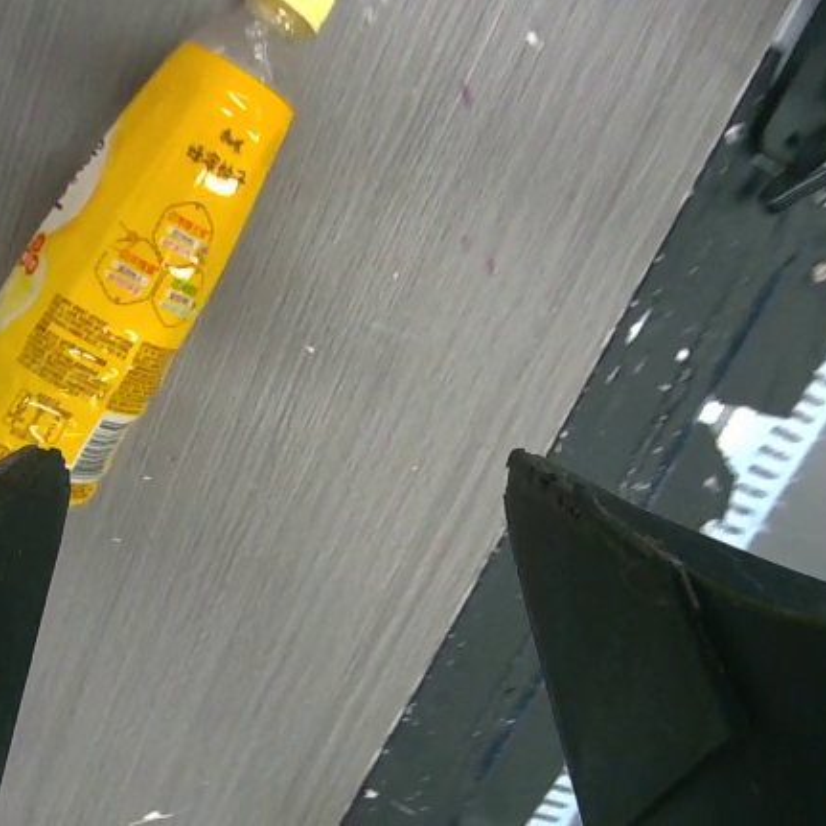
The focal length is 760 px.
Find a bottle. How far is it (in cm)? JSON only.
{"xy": [102, 298], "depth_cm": 25.4}
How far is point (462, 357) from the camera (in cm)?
34.4
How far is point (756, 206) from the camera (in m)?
0.34
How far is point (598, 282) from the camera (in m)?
0.34
